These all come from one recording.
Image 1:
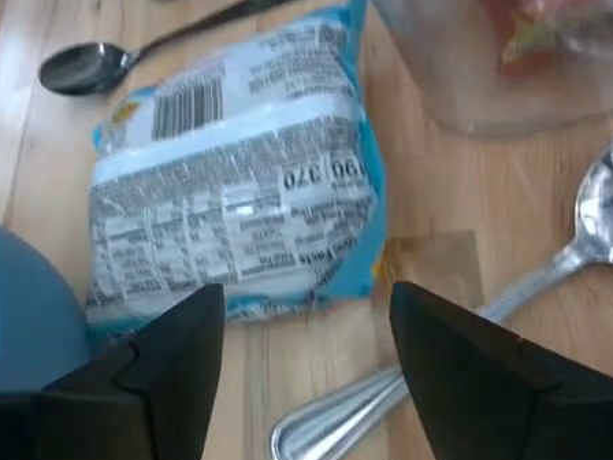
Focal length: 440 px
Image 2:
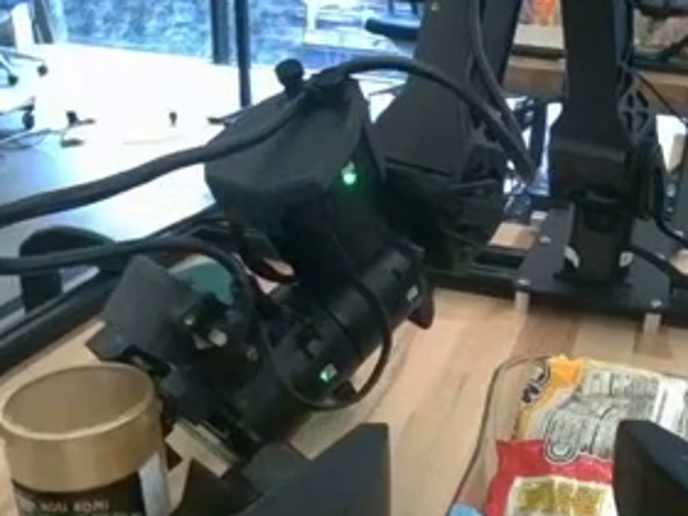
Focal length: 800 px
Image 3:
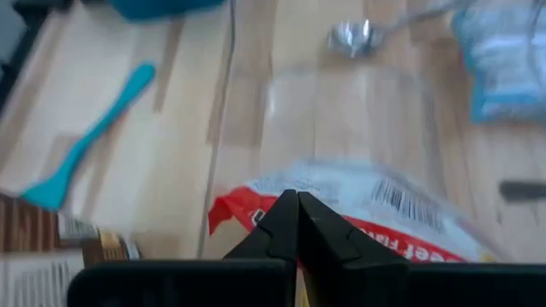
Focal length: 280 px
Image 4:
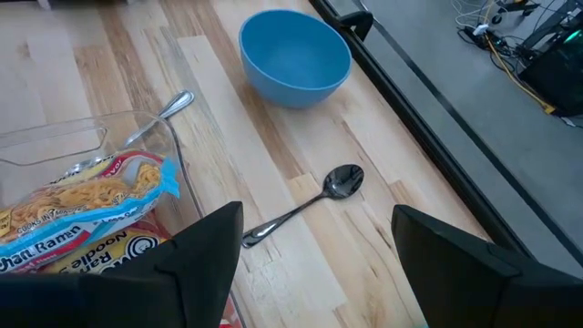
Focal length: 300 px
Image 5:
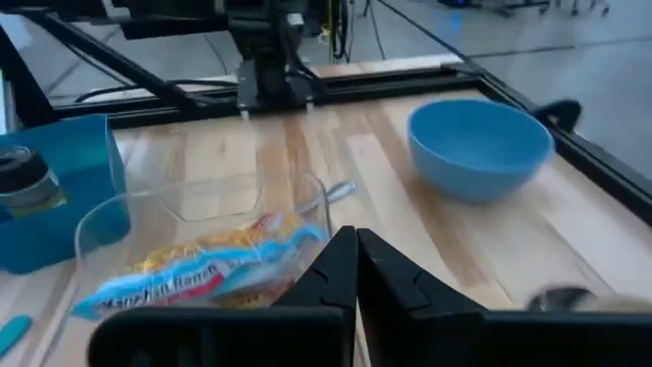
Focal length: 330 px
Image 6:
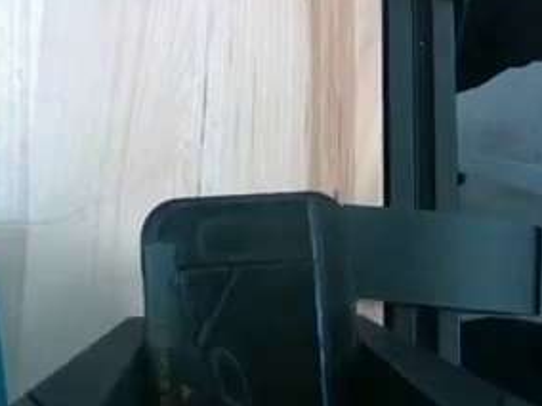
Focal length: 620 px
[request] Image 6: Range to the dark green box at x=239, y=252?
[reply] About 89 mm
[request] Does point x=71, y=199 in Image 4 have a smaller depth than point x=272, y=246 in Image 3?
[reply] No
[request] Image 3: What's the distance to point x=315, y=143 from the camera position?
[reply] About 233 mm
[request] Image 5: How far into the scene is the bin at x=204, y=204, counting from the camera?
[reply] About 389 mm
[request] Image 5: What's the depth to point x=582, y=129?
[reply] About 2124 mm
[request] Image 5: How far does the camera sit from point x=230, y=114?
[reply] About 550 mm
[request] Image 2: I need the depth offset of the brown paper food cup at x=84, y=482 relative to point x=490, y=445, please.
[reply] About -52 mm
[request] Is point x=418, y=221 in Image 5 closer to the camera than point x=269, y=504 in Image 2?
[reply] No
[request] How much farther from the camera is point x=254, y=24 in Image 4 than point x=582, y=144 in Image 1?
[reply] 238 mm
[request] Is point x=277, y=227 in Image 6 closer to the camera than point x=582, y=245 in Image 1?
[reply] Yes
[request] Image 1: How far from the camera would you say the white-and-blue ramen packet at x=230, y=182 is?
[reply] About 152 mm
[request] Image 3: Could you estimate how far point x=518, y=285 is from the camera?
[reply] About 36 mm
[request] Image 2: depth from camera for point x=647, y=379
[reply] About 325 mm
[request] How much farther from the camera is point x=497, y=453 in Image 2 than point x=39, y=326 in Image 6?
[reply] 187 mm
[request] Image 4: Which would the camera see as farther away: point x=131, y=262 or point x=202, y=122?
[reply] Point x=202, y=122
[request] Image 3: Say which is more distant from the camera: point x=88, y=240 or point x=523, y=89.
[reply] Point x=523, y=89
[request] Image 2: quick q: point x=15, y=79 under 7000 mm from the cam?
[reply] Yes
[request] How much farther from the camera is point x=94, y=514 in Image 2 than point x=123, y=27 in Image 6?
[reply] 128 mm
